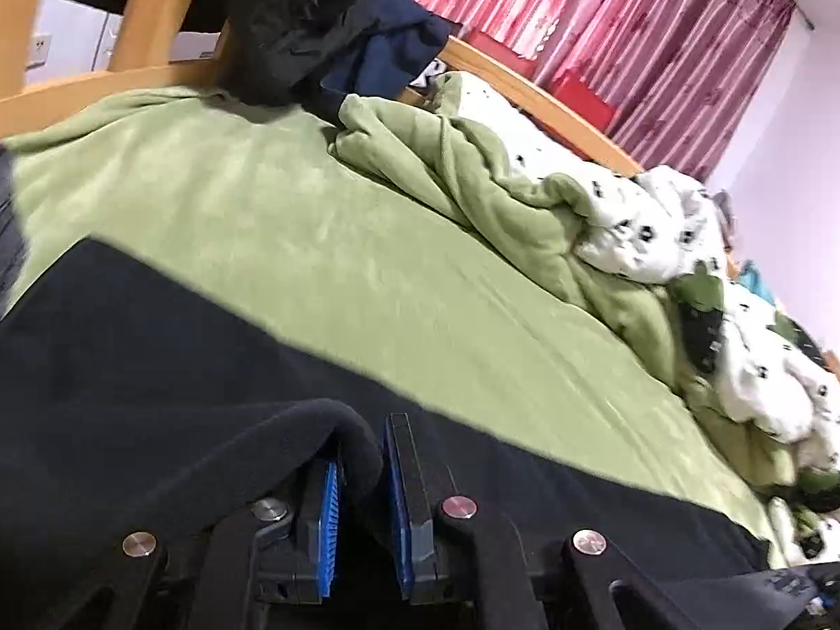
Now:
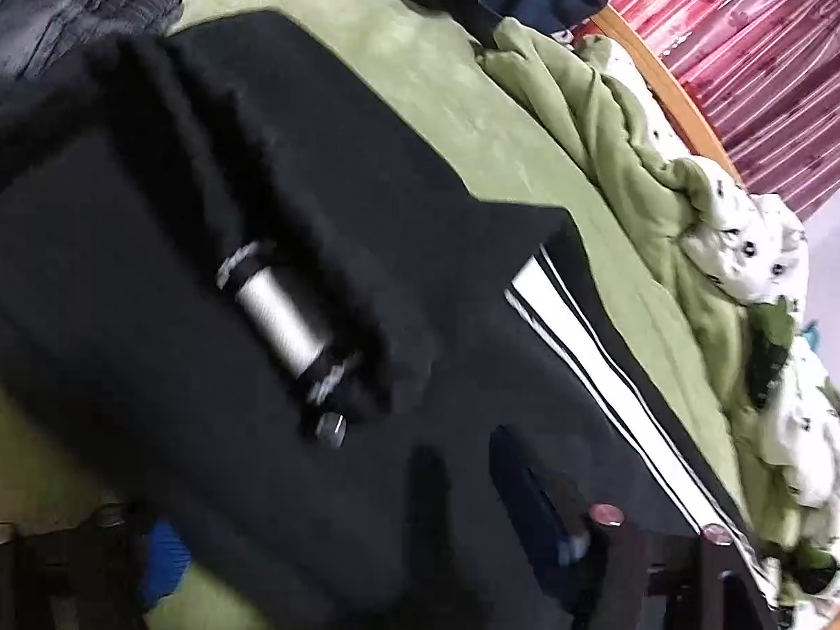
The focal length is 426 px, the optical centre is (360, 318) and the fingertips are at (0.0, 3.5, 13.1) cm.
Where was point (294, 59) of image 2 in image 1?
[111, 284]
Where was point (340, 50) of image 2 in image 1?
[154, 245]
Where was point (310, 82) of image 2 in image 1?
[122, 313]
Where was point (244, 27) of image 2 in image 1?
[65, 268]
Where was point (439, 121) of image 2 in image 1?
[271, 260]
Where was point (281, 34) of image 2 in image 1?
[97, 261]
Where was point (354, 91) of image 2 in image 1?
[165, 295]
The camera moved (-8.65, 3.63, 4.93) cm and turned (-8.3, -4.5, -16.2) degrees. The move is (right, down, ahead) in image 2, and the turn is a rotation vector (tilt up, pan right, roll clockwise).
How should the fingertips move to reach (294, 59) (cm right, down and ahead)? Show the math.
Match in image 1: (111, 284)
Lens distortion: too large to triangulate
Depth by eye: about 17.6 cm
Right of the camera: about -3.2 cm
Down from the camera: about -12.5 cm
From the fingertips = (right, down, depth) - fingertips = (-3.2, -12.5, 17.6) - (0.0, 3.5, 13.1) = (-3.2, -16.0, 4.5) cm
Between the fingers? no
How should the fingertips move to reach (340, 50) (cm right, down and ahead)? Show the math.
Match in image 1: (154, 245)
Lens distortion: too large to triangulate
Depth by eye: about 26.1 cm
Right of the camera: about -1.4 cm
Down from the camera: about -19.3 cm
From the fingertips = (right, down, depth) - fingertips = (-1.4, -19.3, 26.1) - (0.0, 3.5, 13.1) = (-1.4, -22.8, 13.0) cm
Between the fingers? no
